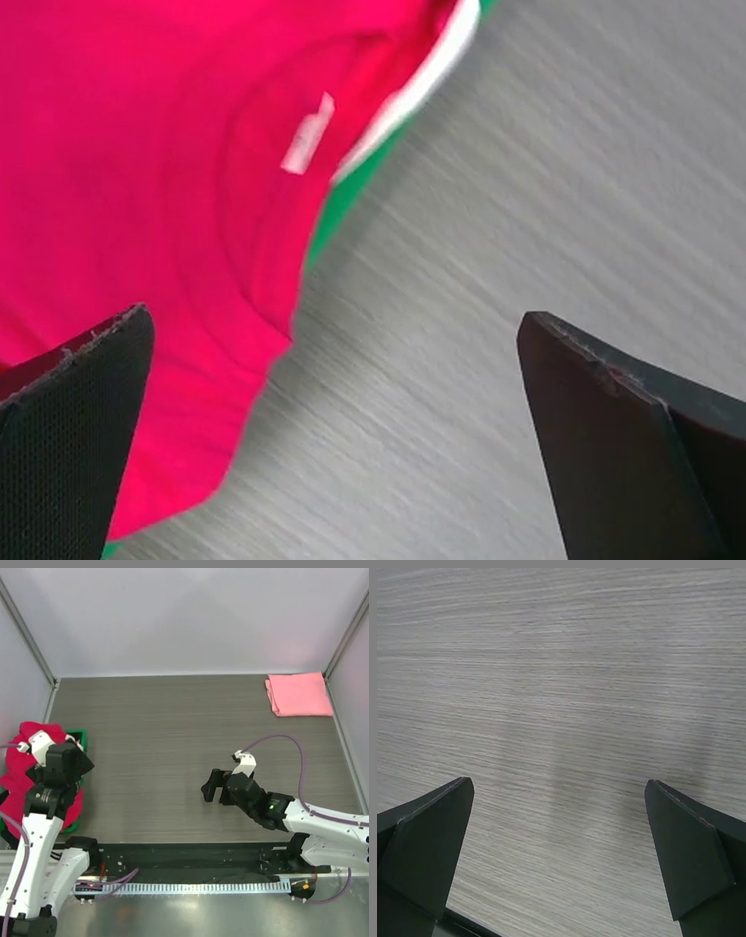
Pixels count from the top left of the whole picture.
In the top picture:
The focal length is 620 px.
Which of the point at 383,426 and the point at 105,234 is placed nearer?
the point at 105,234

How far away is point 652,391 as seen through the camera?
3.83 inches

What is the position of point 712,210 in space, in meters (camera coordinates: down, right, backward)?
(-0.042, 0.204, -0.370)

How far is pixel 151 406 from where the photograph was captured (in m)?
0.23

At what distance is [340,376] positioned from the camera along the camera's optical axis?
33.0cm

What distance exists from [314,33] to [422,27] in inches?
1.80

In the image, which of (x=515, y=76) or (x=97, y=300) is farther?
(x=515, y=76)

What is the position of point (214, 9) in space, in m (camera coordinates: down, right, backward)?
(-0.108, -0.063, -0.238)

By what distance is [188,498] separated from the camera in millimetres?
236

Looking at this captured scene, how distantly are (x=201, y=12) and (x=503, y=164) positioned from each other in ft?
0.61

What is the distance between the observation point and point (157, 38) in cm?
23.3

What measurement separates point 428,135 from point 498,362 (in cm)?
13.2

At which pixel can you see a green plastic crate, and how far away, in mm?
(347, 202), 271 mm

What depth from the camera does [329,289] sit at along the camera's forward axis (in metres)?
0.33

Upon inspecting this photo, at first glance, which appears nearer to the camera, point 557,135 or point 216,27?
point 216,27

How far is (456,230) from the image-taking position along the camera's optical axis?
1.125 ft

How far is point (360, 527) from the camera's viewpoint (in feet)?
1.08

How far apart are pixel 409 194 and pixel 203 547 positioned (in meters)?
0.21
